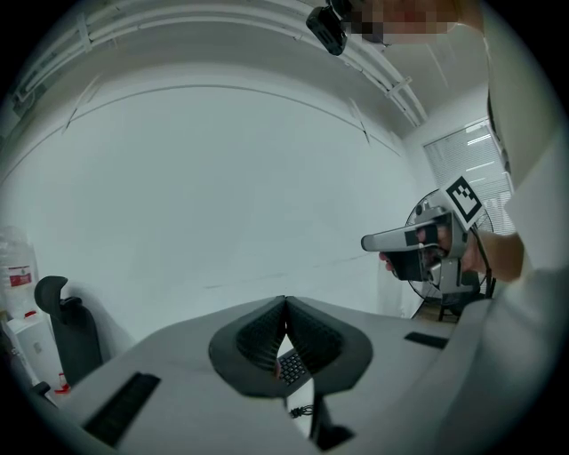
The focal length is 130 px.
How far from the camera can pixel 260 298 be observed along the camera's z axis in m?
0.51

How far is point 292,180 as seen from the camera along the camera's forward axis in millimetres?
637

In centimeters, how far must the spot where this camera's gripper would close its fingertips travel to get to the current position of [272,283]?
47.0

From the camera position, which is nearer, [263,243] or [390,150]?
[263,243]

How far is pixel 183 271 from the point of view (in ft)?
1.38

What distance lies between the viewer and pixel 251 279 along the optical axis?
510 millimetres

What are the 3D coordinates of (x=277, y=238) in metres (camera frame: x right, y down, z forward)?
(-0.029, 0.046, 0.575)

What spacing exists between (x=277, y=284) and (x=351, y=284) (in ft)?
1.49

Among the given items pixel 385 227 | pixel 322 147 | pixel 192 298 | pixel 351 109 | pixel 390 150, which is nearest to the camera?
pixel 192 298

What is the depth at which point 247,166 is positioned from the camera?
56.2 centimetres

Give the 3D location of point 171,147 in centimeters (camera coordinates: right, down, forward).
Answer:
(-50.2, -35.6, 43.4)

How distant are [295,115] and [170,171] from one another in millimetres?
787

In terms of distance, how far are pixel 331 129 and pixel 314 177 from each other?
19.64 inches

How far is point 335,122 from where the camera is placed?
0.86 meters

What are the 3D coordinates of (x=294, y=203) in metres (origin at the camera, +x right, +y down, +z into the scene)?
(0.048, -0.119, 0.627)

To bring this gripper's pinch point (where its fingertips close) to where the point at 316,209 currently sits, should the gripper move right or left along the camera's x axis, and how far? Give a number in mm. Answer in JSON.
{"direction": "right", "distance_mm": 152}

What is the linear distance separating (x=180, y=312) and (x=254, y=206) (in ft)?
1.72

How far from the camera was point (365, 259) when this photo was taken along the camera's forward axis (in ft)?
2.54

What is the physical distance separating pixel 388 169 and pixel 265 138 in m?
1.25

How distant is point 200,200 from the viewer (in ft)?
1.55

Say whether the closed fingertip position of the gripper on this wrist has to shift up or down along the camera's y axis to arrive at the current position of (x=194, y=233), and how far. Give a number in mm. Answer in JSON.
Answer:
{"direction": "up", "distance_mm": 34}

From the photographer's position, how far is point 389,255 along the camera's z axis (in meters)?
0.18

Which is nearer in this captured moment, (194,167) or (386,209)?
(194,167)

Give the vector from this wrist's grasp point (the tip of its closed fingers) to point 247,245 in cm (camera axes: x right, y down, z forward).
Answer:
(-15.6, 1.8, 41.4)

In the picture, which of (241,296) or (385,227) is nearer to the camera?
(241,296)

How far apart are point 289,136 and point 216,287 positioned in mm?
826

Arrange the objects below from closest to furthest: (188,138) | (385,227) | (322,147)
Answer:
(188,138), (322,147), (385,227)
